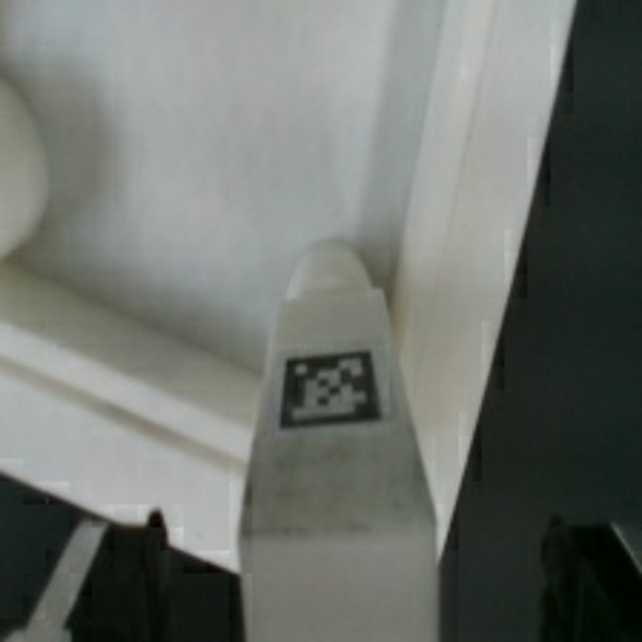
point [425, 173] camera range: 14 centimetres
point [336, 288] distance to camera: 13 centimetres
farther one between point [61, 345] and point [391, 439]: Point [61, 345]
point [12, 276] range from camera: 15 centimetres
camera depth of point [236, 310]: 16 centimetres
